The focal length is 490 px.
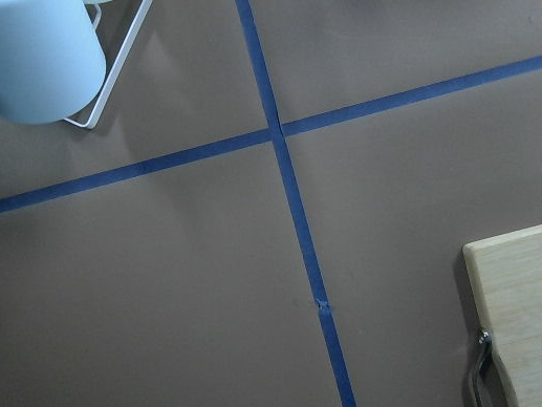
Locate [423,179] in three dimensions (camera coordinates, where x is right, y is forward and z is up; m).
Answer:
(0.125, 0.404, 0.020)

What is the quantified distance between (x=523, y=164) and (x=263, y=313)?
246mm

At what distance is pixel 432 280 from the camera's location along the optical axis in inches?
15.98

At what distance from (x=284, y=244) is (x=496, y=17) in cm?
25.7

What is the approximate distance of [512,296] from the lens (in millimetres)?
396

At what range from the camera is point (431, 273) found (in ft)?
1.331

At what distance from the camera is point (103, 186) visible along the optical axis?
15.61 inches

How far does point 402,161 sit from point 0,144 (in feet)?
1.084

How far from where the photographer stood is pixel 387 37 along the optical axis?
402 mm

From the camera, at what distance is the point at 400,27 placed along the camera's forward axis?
1.318 feet

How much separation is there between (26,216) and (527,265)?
40.6 centimetres

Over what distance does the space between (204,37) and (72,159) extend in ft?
0.486

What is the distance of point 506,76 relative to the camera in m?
0.405

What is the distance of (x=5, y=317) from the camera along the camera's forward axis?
39.7cm

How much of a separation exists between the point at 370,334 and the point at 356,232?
0.275 ft

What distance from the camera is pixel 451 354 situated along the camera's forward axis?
408 mm

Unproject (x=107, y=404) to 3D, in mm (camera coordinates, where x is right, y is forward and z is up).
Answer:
(-134, 400, -164)

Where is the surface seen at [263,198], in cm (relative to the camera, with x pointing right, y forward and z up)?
(-0.6, 40.0, 0.4)
